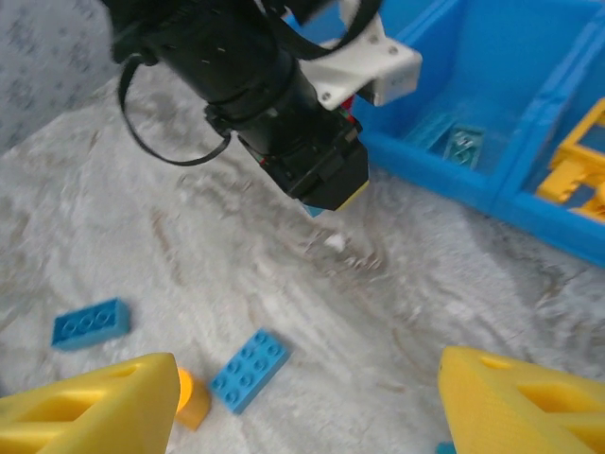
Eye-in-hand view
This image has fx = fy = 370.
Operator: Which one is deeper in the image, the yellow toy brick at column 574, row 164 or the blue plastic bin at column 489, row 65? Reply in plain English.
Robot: Ranking the blue plastic bin at column 489, row 65 and the yellow toy brick at column 574, row 164 by depth, the farther comes out as the blue plastic bin.
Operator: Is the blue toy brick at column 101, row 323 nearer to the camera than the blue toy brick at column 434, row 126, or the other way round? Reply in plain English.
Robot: Between the blue toy brick at column 434, row 126 and the blue toy brick at column 101, row 323, the one closer to the camera is the blue toy brick at column 101, row 323.
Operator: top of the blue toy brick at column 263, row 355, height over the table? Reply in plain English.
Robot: Measured up from the table, the highest point of the blue toy brick at column 263, row 355 is at 0.9 in.
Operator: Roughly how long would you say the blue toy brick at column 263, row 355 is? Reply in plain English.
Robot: The estimate for the length of the blue toy brick at column 263, row 355 is 2.5 in.
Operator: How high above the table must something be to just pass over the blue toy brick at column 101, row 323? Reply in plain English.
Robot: Measured up from the table, the highest point of the blue toy brick at column 101, row 323 is at 0.9 in.
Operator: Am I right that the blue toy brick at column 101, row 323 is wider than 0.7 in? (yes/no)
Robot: yes
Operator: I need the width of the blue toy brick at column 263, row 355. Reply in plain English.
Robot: A grasp on the blue toy brick at column 263, row 355 requires a jaw opening of about 1.3 in.
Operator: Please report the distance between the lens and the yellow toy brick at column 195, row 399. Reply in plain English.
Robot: The distance from the camera to the yellow toy brick at column 195, row 399 is 10.9 in.
